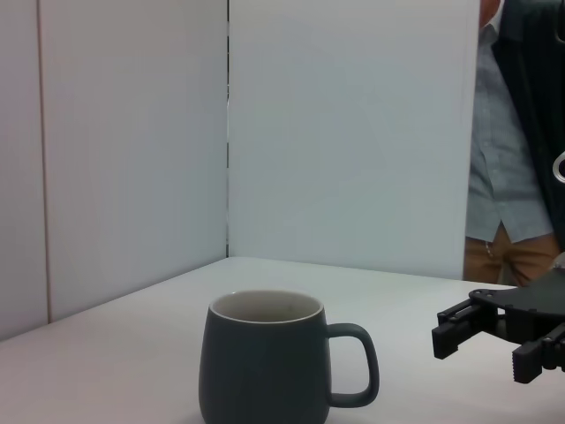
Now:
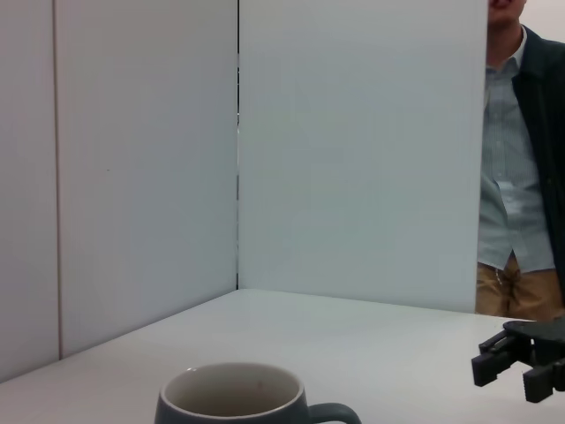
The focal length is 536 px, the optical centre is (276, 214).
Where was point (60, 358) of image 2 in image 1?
[49, 321]
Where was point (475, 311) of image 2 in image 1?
[463, 279]
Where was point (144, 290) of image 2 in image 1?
[133, 256]
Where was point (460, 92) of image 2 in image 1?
[452, 61]
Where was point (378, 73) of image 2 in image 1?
[370, 41]
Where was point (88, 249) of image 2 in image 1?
[77, 214]
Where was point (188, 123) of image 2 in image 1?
[177, 89]
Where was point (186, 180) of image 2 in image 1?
[176, 147]
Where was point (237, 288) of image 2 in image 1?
[227, 256]
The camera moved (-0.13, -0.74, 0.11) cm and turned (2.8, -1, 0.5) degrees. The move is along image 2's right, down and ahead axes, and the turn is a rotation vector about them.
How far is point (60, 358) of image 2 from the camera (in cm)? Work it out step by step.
Match in image 1: (49, 321)
Lens distortion: small
With the camera's turn undone = (49, 321) rotated by (-2.8, 1, -0.5) degrees = (59, 350)
Shift in y = 350 − 358 = -8 px, too small to triangulate
Depth by eye ≈ 60.2 cm
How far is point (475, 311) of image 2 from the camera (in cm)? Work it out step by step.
Match in image 1: (463, 279)
Lens distortion: small
With the camera's turn undone = (463, 279) rotated by (-2.8, 1, -0.5) degrees = (476, 305)
Shift in y = 305 − 311 = -6 px, too small to triangulate
Depth by eye ≈ 83.3 cm
